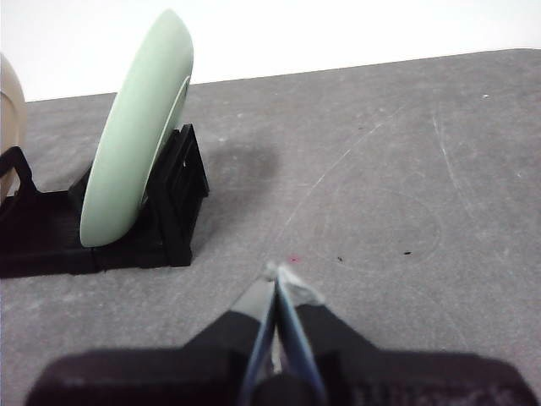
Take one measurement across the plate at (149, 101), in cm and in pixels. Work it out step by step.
True size: about 17.5 cm
Edges: (88, 246), (183, 24)
Apparent size = sqrt((183 - 88)^2 + (246 - 24)^2) = 241 px
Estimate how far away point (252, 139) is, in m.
0.507
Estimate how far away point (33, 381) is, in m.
0.240
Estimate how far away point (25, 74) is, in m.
0.742
